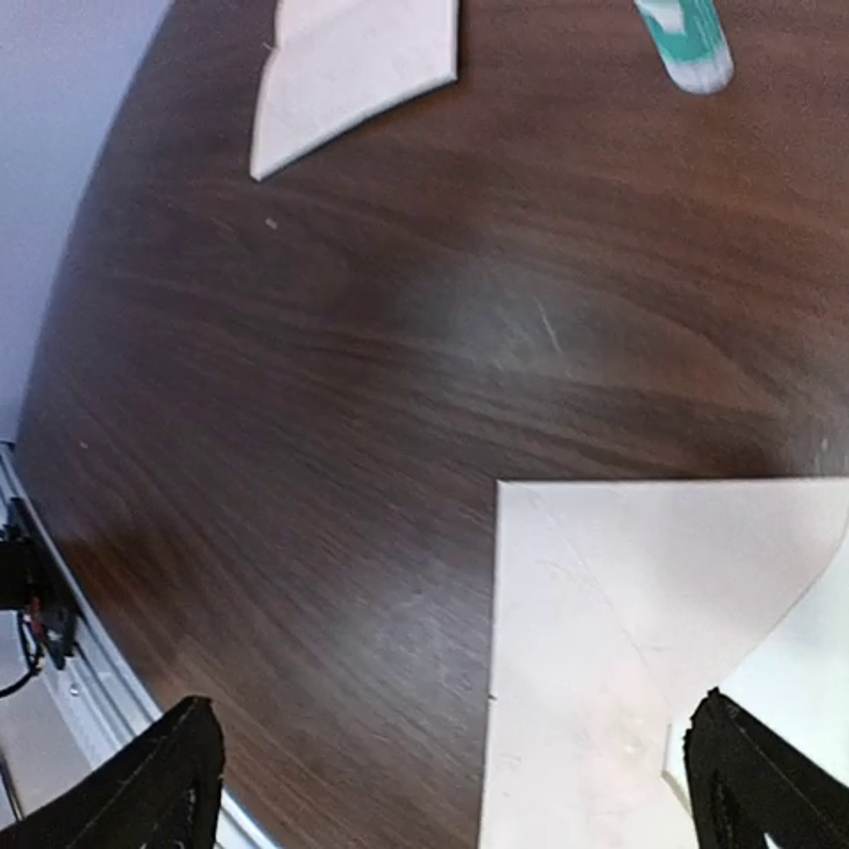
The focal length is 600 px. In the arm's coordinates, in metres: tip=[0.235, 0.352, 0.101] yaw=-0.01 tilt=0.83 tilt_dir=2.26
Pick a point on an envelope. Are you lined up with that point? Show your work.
Envelope: at (784, 593)
Spot straight below the gripper: (630, 646)
Error right in the picture ≈ 0.047 m
Error up in the picture ≈ 0.014 m
Picture right, in the arm's axes = (cos(yaw), sin(yaw)) = (cos(-0.01), sin(-0.01)) = (1.000, -0.010)
Picture up, in the arm's axes = (-sin(yaw), cos(yaw)) = (0.010, 1.000)
Move = error right × picture right + error up × picture up = 0.047 × (1.000, -0.010) + 0.014 × (0.010, 1.000) = (0.047, 0.014) m
Goal = tip + move = (0.235, 0.352) + (0.047, 0.014) = (0.282, 0.366) m
Distance to move = √(0.047² + 0.014²) = 0.049 m
Lined up (within 0.02 m)? 0.049 ≥ 0.02, so no
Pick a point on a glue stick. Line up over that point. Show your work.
Glue stick: at (687, 30)
Spot straight below the gripper: (630, 646)
Error right in the picture ≈ 0.050 m
Error up in the picture ≈ 0.177 m
Picture right, in the arm's axes = (cos(yaw), sin(yaw)) = (cos(-0.01), sin(-0.01)) = (1.000, -0.010)
Picture up, in the arm's axes = (-sin(yaw), cos(yaw)) = (0.010, 1.000)
Move = error right × picture right + error up × picture up = 0.050 × (1.000, -0.010) + 0.177 × (0.010, 1.000) = (0.052, 0.176) m
Goal = tip + move = (0.235, 0.352) + (0.052, 0.176) = (0.287, 0.528) m
Distance to move = √(0.052² + 0.176²) = 0.184 m
Lined up already (within 0.02 m)? 0.184 ≥ 0.02, so no
